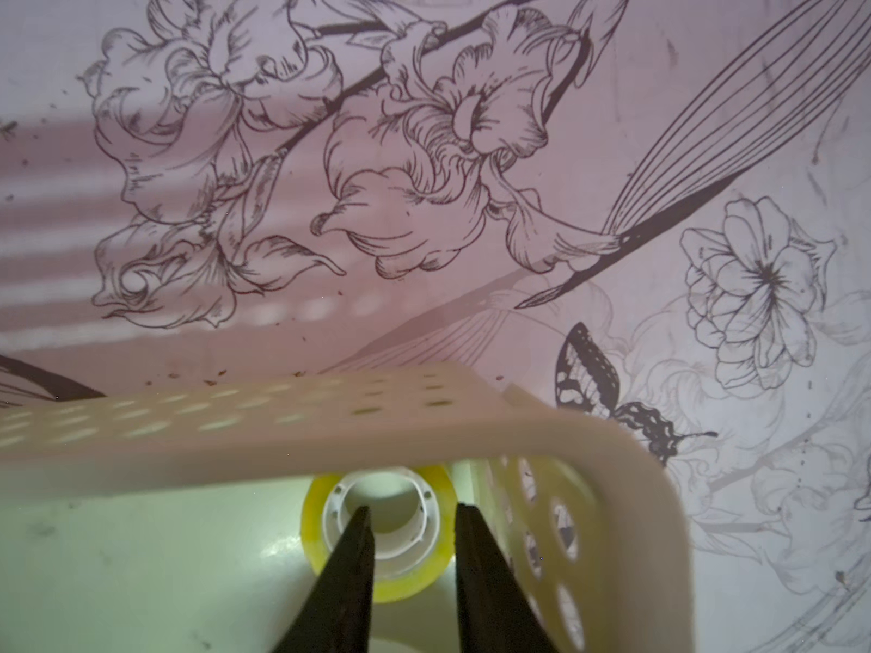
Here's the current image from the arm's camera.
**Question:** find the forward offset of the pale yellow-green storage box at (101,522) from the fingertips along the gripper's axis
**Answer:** About 20 millimeters.

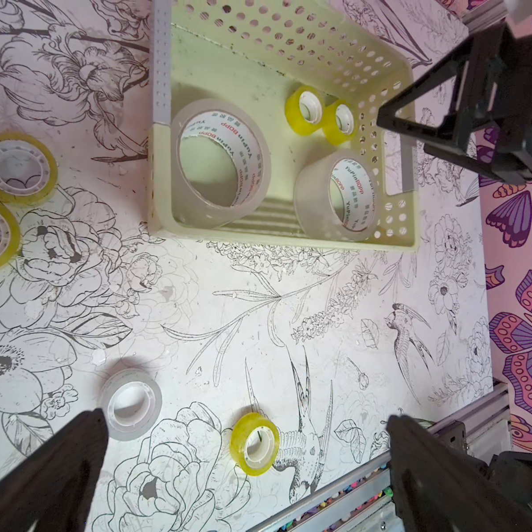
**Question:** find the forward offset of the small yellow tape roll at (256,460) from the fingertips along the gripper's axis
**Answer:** About 116 millimeters.

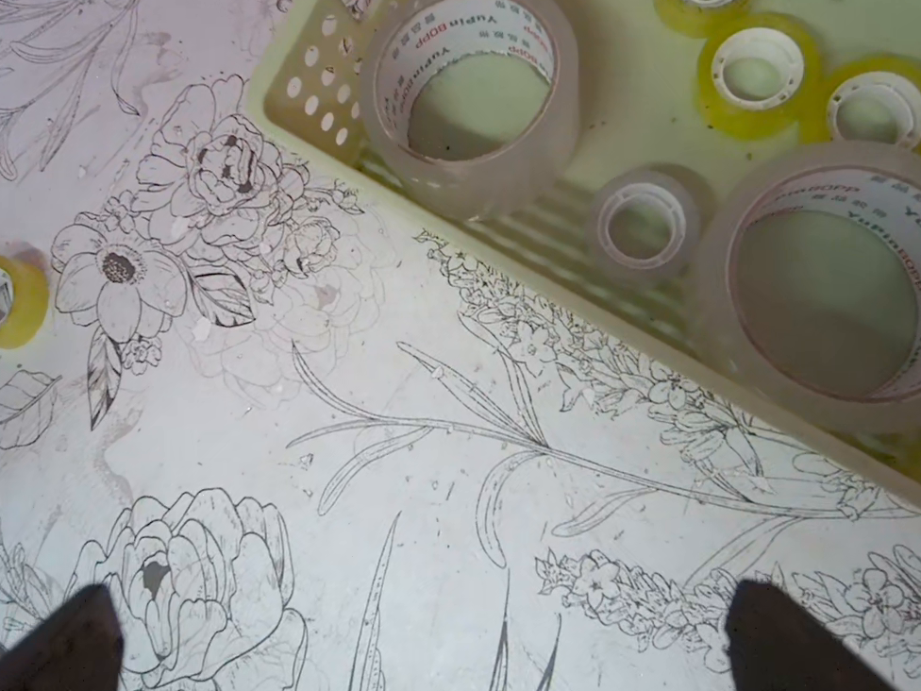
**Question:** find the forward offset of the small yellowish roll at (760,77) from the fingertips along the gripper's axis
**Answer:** About 229 millimeters.

